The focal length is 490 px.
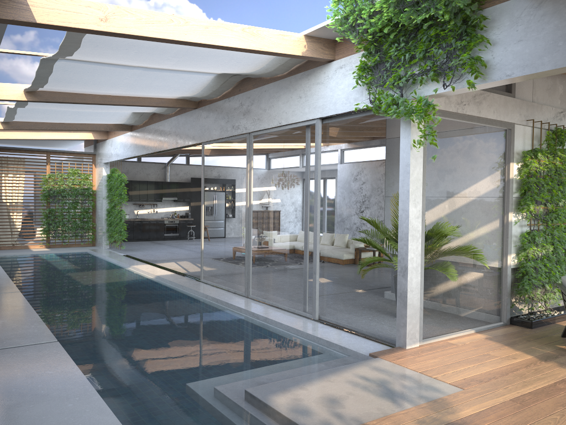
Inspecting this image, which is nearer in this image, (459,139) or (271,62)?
(459,139)

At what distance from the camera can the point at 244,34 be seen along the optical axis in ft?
18.3

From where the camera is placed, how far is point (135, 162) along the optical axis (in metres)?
18.9

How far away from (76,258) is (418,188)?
432 inches

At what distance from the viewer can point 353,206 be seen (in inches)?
243

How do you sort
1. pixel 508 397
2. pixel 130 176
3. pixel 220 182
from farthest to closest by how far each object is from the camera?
pixel 130 176, pixel 220 182, pixel 508 397

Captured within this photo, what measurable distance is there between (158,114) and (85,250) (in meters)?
6.08

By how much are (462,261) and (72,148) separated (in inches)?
541

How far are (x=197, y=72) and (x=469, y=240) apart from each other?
478 cm

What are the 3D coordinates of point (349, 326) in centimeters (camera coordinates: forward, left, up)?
(622, -85, -144)

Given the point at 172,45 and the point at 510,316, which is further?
the point at 510,316

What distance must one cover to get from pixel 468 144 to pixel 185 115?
6.19 meters

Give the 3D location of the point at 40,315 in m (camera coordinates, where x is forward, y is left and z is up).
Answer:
(7.00, 3.46, -1.46)

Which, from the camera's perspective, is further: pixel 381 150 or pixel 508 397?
pixel 381 150

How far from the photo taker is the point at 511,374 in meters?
4.58

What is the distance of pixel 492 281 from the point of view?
631cm

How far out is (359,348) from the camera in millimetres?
5420

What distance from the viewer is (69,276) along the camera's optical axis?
10472mm

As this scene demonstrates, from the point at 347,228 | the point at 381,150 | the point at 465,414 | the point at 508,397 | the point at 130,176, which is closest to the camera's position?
the point at 465,414

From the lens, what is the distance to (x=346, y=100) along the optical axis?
612 centimetres

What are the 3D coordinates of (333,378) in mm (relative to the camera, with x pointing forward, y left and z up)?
(4442, -458, -1500)

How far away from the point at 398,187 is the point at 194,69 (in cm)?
349

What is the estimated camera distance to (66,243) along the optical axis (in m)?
15.8
